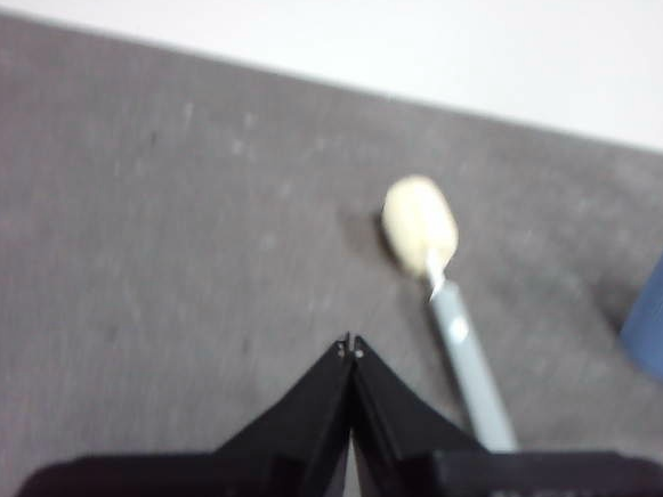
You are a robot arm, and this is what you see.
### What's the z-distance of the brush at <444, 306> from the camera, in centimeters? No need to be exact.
about 36cm

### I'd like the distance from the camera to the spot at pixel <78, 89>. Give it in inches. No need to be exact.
about 21in

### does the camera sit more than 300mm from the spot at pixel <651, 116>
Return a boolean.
true

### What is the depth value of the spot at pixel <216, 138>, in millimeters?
about 535mm

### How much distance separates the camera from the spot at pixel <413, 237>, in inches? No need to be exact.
about 16in

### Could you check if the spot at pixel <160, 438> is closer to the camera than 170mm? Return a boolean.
false

